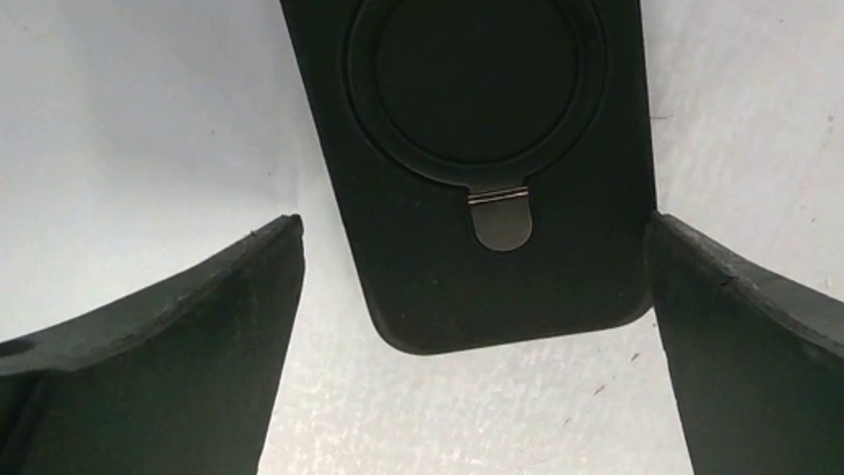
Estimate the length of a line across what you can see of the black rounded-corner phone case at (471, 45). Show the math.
Actual size ≈ 7.5 cm
Opposite edges: (298, 58), (641, 34)
Size in pixels = √((641 - 298)² + (58 - 34)²) = 344 px
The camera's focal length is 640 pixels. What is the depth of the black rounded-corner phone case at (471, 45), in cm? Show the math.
Distance = focal length × actual size / size in pixels = 640 × 7.5 / 344 = 14.0 cm
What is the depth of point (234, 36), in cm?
14.5
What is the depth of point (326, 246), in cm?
16.5
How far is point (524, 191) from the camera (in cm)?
15.0
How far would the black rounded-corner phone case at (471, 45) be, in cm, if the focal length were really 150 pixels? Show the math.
Distance = focal length × actual size / size in pixels = 150 × 7.5 / 344 = 3.3 cm
